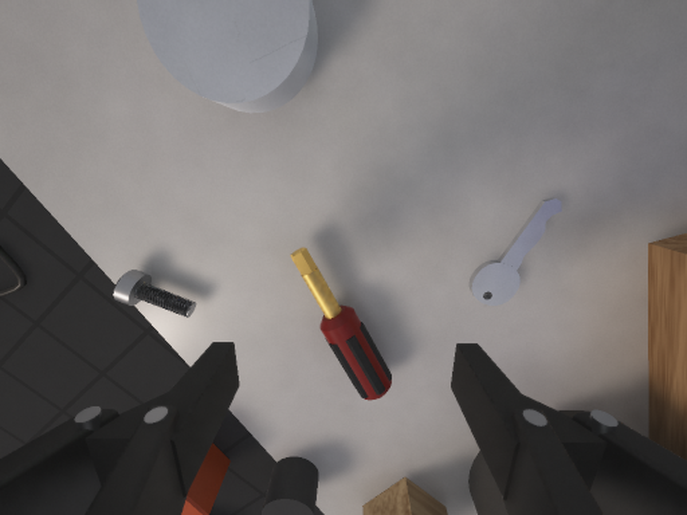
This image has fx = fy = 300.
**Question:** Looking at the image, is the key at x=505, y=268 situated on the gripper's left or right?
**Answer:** right

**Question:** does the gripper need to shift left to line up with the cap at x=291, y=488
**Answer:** yes

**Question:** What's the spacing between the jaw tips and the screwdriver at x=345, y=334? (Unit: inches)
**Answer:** 1.1 inches

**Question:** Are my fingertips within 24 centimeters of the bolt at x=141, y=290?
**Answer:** yes

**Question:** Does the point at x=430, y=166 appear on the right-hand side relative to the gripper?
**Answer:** yes

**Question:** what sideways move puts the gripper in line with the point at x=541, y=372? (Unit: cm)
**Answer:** right: 10.0 centimeters

